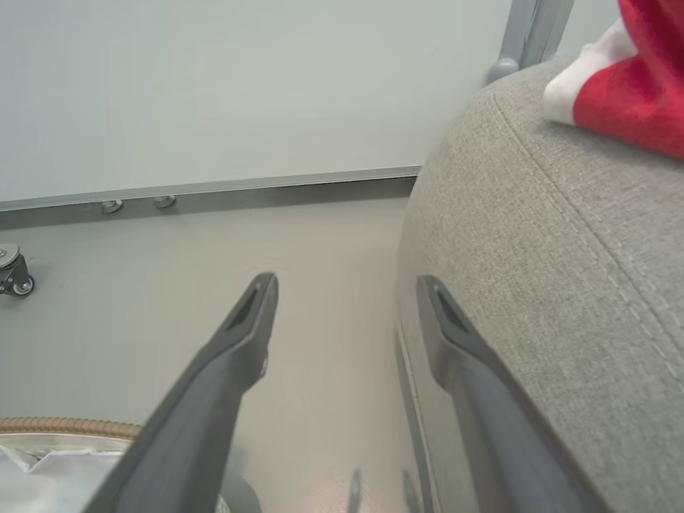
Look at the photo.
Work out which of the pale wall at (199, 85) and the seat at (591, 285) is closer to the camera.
The seat
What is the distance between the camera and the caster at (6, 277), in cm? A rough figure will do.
About 50 centimeters
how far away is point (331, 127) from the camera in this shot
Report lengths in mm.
About 524 millimeters
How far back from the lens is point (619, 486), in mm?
About 103 millimeters
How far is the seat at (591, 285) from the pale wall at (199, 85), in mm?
About 502 millimeters
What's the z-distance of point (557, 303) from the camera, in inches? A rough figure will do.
About 5 inches
